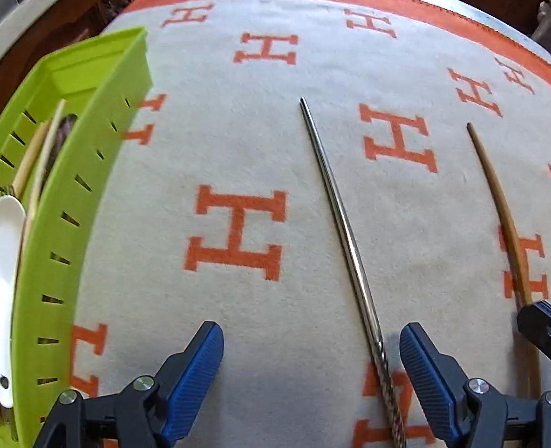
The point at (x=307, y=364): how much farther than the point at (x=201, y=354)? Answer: 23 mm.
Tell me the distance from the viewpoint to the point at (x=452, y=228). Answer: 137 mm.
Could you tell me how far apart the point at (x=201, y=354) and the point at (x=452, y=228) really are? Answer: 140 mm.
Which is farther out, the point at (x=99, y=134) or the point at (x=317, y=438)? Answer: The point at (x=99, y=134).
